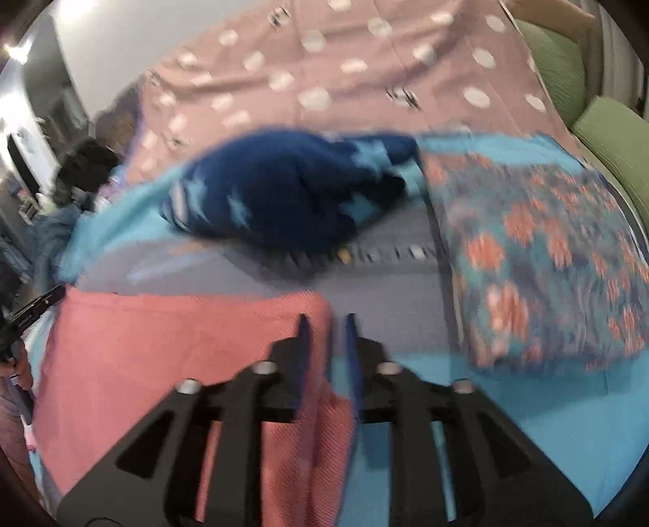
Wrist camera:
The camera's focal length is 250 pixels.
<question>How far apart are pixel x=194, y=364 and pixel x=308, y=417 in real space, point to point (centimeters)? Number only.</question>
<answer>8.1</answer>
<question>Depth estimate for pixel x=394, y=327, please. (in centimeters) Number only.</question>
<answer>13.8</answer>
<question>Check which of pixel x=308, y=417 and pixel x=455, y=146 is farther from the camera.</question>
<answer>pixel x=455, y=146</answer>
